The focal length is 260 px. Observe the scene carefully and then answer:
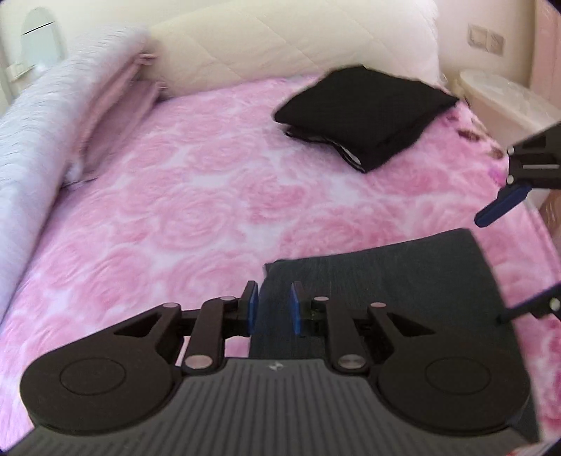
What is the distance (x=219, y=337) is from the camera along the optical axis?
71 mm

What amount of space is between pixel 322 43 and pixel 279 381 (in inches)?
26.91

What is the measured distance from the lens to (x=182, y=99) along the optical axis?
59.9 centimetres

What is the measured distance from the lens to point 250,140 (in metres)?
0.40

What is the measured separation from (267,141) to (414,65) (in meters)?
0.49

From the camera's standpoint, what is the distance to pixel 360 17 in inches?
17.71

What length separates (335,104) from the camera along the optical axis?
1.164ft

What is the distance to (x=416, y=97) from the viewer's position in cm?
35.5

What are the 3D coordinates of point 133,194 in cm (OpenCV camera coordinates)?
(-22.0, -5.6, 35.7)

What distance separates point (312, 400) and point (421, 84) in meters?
0.54

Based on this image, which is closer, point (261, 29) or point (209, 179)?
point (209, 179)

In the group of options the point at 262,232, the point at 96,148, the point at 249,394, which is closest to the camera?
the point at 249,394

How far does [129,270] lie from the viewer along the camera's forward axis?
26.3 cm

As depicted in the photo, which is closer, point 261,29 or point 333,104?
point 333,104

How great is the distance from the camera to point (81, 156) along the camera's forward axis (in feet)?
1.30

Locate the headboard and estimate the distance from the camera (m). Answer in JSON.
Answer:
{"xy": [281, 39], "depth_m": 0.516}

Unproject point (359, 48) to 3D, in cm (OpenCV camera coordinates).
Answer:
(20.5, -45.2, 50.9)

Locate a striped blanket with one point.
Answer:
(32, 140)

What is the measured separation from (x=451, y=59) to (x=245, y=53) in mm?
697
